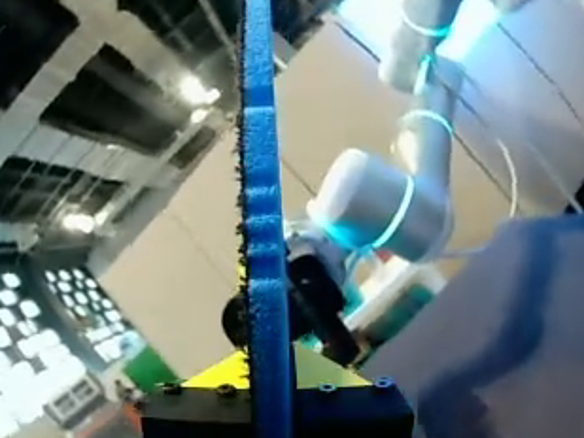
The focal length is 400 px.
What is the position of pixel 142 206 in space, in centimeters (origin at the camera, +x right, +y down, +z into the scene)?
(-328.0, -24.3, 837.5)

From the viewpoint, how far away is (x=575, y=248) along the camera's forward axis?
0.593 metres

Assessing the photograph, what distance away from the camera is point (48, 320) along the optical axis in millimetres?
7144

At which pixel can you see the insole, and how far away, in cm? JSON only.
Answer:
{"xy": [256, 259], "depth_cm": 7.5}

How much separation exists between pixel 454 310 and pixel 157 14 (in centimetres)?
644.6

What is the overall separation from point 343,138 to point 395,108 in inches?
13.73

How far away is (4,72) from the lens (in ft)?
14.735

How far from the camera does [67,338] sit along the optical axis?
23.722 feet

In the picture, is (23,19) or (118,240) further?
(118,240)

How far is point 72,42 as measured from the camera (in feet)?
15.692

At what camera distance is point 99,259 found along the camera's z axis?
846.6 cm

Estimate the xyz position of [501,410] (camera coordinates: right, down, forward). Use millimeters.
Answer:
(289, 268, 451)

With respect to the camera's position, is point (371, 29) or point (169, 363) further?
point (169, 363)

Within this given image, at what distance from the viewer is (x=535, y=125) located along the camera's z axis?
2.048m

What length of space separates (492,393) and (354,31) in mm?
2016

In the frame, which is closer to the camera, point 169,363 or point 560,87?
point 560,87

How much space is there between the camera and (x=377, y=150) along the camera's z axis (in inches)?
86.28

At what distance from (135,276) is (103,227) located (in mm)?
6535
